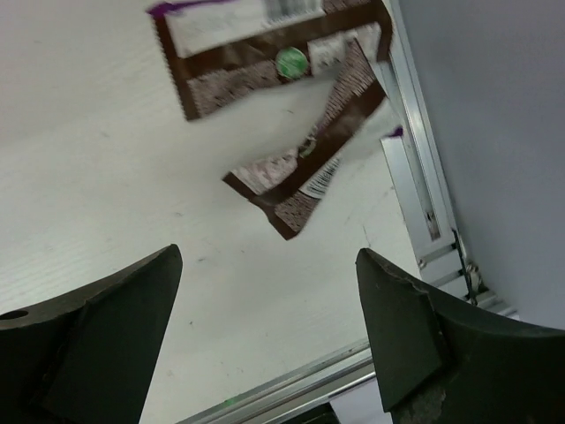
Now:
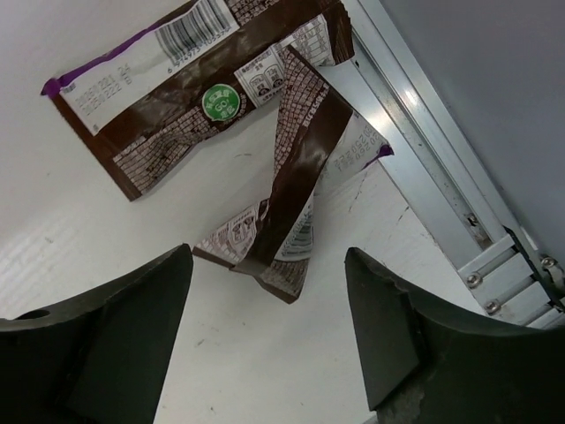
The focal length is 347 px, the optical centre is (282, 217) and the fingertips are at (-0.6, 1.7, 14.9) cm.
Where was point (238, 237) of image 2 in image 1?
[277, 168]
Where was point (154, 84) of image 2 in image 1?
[248, 33]
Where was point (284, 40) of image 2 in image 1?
[350, 32]
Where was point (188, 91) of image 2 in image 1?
[271, 46]
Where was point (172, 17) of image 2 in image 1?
out of view
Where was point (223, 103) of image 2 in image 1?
[293, 64]
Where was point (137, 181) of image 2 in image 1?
[202, 105]
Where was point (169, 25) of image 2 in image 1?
out of view
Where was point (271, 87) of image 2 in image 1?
[330, 63]
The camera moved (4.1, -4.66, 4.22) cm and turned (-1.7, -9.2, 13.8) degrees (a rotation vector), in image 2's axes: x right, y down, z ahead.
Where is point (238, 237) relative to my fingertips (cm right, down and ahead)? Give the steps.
Match in image 1: (277, 168)
Lens distortion: small
With the camera's turn undone = (277, 168) rotated by (1.7, 9.2, -13.8) degrees = (320, 153)
Shift in y = 153 - 237 = -84 px
Pixels from centre = 153 - 217 = -64 px
Depth = (focal length * move down - pixels from centre * move ahead) / shift = (347 * (-4.66) - (-64) * 4.22) / (-84) = (-1617.02 - (-270.08)) / (-84) = -1346.94 / (-84) = 16.0 cm
Right of the camera = (x - centre x) * depth / focal length = (238 - 282) * 16.0 / 347 = -2.0 cm
Down from the camera = (y - centre y) * depth / focal length = (237 - 217) * 16.0 / 347 = 0.9 cm
Offset = (right, down, depth) - fingertips = (-2.0, 0.9, 16.0) - (-0.6, 1.7, 14.9) = (-1.4, -0.8, 1.1) cm
Between the fingers? maybe
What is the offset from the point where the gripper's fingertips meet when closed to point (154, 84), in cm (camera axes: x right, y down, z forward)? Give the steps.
Match in image 1: (248, 33)
Lens distortion: small
With the camera's turn undone = (248, 33) rotated by (1.7, 9.2, -13.8) degrees = (259, 29)
Shift in x = 259 - 154 = 105 px
Pixels from centre = 259 - 282 = -23 px
Depth = (focal length * move right - pixels from centre * move ahead) / shift = (347 * 4.1 - (-23) * 4.22) / 105 = (1422.7 - (-97.06)) / 105 = 1519.76 / 105 = 14.5 cm
Right of the camera = (x - centre x) * depth / focal length = (154 - 282) * 14.5 / 347 = -5.3 cm
Down from the camera = (y - centre y) * depth / focal length = (84 - 217) * 14.5 / 347 = -5.6 cm
Offset = (right, down, depth) - fingertips = (-5.3, -5.6, 14.5) - (-0.6, 1.7, 14.9) = (-4.7, -7.3, -0.4) cm
Between the fingers? no
